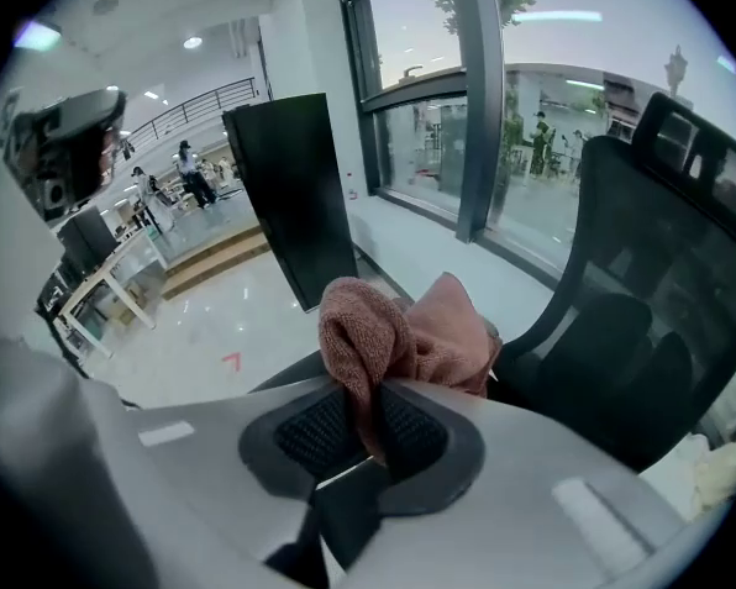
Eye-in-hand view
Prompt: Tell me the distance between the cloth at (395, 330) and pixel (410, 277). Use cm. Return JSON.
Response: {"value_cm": 84.3}

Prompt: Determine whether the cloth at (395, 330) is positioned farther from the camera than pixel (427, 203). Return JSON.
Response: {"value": false}

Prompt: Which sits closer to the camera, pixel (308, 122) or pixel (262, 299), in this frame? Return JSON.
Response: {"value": "pixel (308, 122)"}

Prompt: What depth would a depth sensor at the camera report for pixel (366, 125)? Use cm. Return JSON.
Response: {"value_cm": 102.0}

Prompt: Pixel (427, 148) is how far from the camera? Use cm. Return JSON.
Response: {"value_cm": 84.7}

